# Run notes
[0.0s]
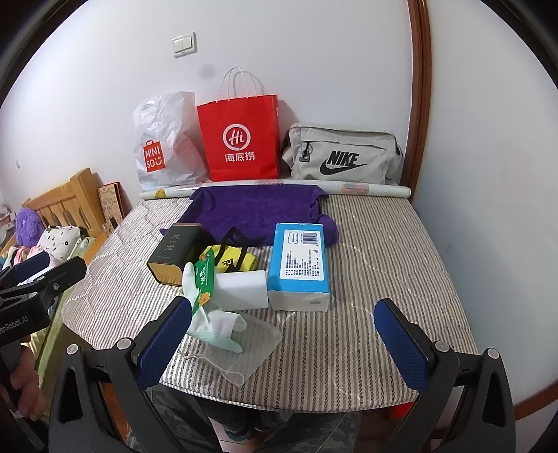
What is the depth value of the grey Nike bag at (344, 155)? 56.7 cm.
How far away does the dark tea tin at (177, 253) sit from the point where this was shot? 34.9 cm.
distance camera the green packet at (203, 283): 26.8 cm.
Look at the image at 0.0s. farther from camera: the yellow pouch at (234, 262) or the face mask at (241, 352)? The yellow pouch.
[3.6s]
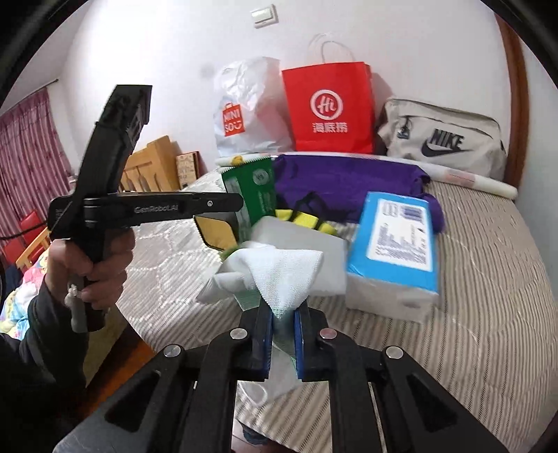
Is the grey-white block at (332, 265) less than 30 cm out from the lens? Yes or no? Yes.
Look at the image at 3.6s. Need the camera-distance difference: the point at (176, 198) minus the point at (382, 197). -12.7 cm.
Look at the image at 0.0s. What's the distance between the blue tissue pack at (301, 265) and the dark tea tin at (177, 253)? 21.9 cm.
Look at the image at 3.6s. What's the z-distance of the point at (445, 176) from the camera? 37.1 cm.
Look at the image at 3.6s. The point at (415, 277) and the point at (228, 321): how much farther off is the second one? 6.6 cm.
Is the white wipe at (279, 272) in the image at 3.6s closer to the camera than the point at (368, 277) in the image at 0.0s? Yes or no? Yes.
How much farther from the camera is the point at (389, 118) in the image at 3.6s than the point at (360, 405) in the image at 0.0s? 23.4 cm.
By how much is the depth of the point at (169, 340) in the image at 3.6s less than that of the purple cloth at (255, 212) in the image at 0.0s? 32.6 cm.
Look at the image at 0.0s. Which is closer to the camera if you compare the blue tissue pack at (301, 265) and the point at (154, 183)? The blue tissue pack at (301, 265).
